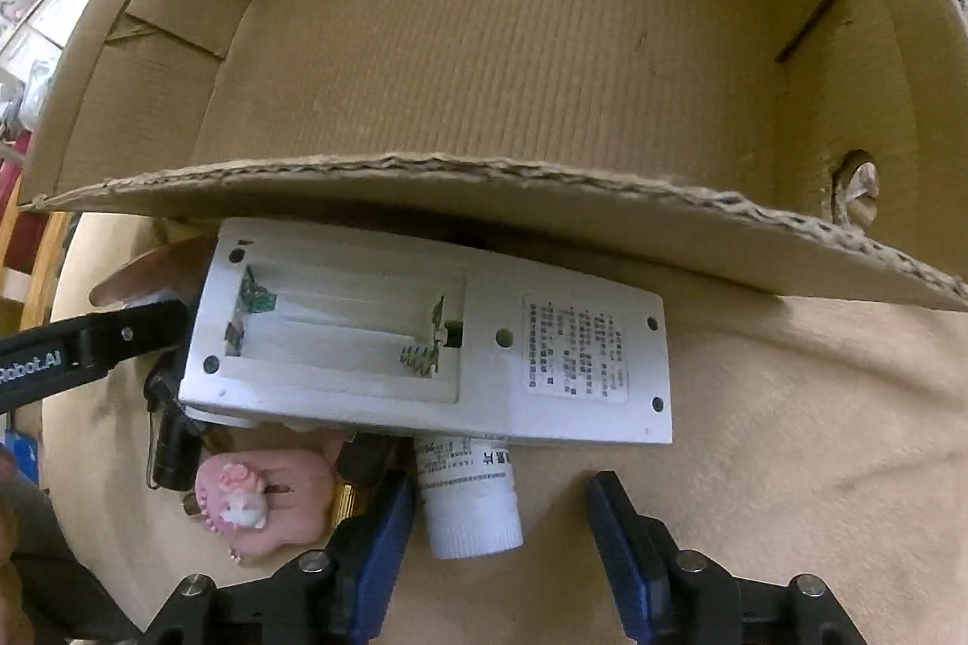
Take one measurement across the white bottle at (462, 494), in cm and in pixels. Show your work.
Physical size: about 2.2 cm
Endpoints: (421, 500), (514, 487)
Size in pixels = sqrt((514 - 421)^2 + (500 - 487)^2) = 94 px
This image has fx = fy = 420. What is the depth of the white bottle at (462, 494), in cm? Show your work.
Distance from the camera = focal length * physical size / size in pixels = 420 * 2.2 / 94 = 9.8 cm
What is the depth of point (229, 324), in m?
0.066
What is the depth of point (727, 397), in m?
0.110
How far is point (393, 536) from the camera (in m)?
0.090
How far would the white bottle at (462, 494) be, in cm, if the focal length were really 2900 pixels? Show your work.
Distance from the camera = focal length * physical size / size in pixels = 2900 * 2.2 / 94 = 67.9 cm
